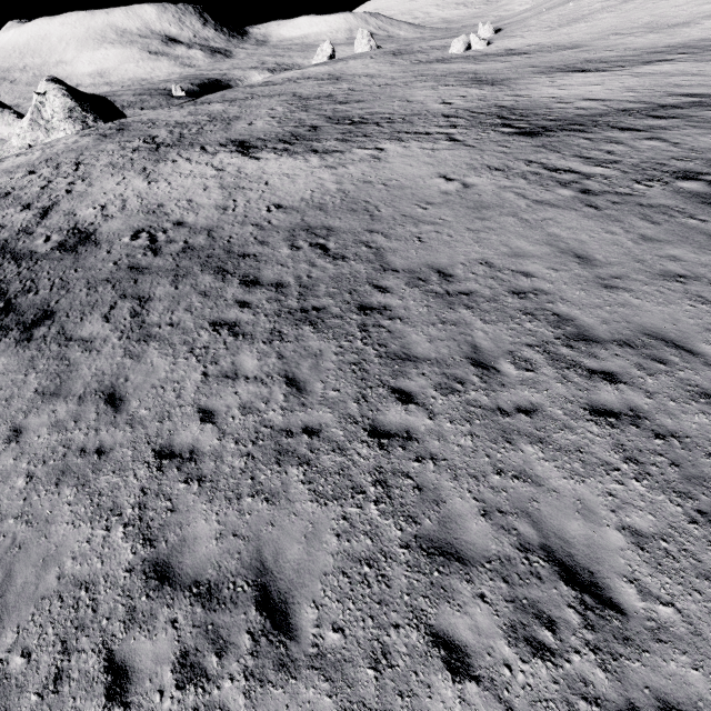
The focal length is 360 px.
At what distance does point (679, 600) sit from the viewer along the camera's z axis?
4.43 meters

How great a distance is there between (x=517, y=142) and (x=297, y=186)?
510 inches

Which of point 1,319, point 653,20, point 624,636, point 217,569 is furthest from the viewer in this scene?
point 653,20

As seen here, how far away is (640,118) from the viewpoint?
71.8 feet

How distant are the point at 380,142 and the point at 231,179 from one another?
10144 mm

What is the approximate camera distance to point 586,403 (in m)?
6.73

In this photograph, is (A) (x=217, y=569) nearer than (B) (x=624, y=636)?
No

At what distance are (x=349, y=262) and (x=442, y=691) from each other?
34.1 ft

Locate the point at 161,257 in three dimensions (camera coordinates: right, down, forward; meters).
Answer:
(-7.34, -3.72, 13.47)

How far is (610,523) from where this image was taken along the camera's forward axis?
5.16m

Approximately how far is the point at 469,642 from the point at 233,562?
334cm

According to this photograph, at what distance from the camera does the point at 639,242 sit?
35.8 feet

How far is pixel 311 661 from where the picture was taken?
4336 millimetres

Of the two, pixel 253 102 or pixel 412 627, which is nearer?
pixel 412 627

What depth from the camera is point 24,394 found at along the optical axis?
27.7 ft

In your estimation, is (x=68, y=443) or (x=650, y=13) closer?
(x=68, y=443)

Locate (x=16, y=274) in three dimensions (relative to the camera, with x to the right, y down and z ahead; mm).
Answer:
(-12888, -3059, 13500)

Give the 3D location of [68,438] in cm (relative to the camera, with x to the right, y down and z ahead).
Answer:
(-591, 170, 732)

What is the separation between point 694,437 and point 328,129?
30.9m

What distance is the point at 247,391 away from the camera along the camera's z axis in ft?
25.7

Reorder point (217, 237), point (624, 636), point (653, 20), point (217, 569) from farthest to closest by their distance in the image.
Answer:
point (653, 20), point (217, 237), point (217, 569), point (624, 636)

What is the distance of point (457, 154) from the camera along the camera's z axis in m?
19.8

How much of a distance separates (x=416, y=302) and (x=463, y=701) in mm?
7818
